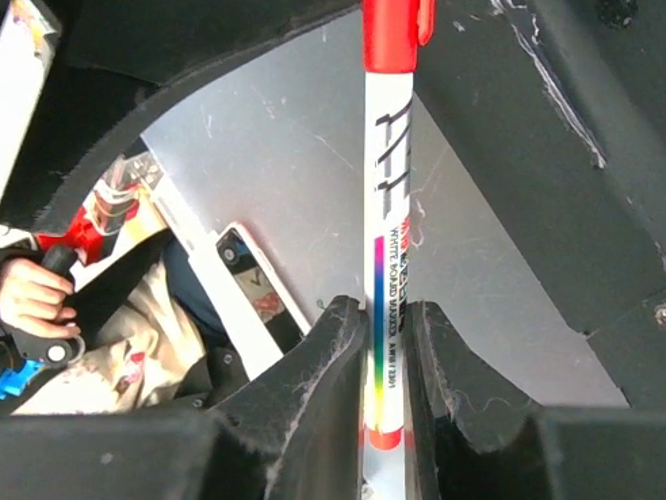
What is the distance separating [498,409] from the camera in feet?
0.241

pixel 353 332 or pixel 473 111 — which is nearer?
pixel 353 332

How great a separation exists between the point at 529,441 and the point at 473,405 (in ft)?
0.143

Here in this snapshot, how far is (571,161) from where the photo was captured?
243mm

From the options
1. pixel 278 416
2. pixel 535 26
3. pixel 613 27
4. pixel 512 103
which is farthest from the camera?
pixel 512 103

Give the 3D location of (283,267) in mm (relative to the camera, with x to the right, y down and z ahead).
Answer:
(-41, 15, 513)

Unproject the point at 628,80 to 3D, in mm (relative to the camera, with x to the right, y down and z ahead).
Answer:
(111, -64, 208)

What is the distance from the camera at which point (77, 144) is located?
0.126m

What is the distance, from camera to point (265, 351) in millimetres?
595

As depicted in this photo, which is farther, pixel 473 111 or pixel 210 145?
pixel 210 145

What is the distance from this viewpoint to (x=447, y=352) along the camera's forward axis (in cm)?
9.7

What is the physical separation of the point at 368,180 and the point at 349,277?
12.21 inches

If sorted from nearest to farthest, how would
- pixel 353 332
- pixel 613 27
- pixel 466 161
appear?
1. pixel 353 332
2. pixel 613 27
3. pixel 466 161

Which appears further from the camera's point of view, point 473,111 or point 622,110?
point 473,111

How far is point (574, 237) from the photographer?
0.262 metres

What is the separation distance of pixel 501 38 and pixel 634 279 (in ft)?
0.395

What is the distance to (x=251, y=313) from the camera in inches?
22.96

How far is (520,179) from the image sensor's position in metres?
0.270

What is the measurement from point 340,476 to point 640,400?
250 mm

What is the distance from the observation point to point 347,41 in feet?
1.037

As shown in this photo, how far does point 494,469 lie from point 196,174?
0.538 m

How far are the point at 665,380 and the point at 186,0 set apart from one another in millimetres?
259

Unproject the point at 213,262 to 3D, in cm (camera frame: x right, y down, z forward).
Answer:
(-11.8, 1.2, 60.7)
